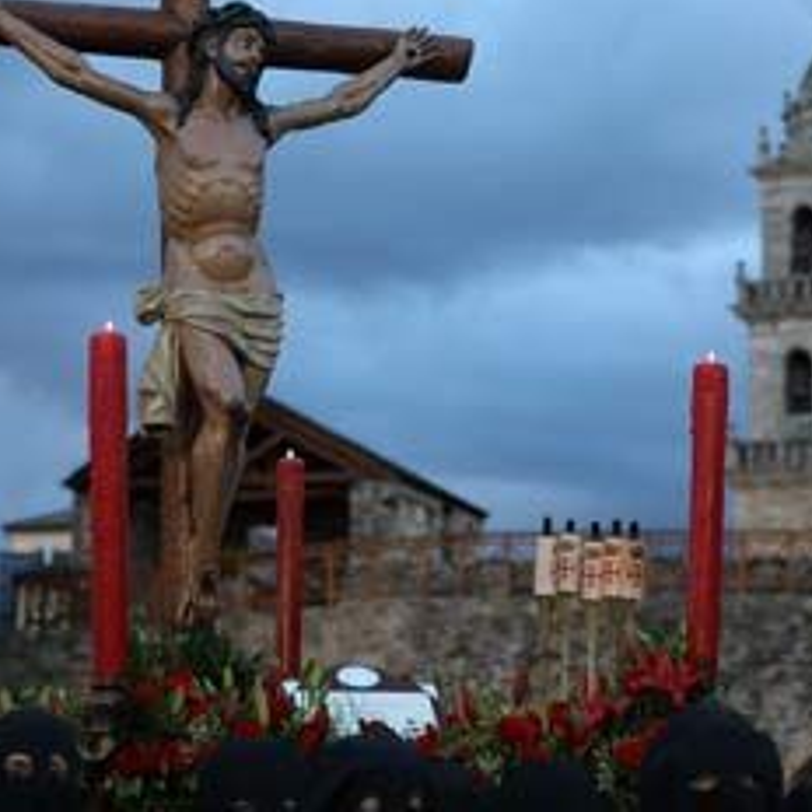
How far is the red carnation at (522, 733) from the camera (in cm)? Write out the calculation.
Endpoints: (520, 711), (520, 760)
Physical size ≈ 10.9 cm
Size in the image = 760 − 711 = 49 px
Focal length ≈ 3350 px
Distance from the camera = focal length × physical size / size in the image = 3350 × 10.9 / 49 = 745.2 cm
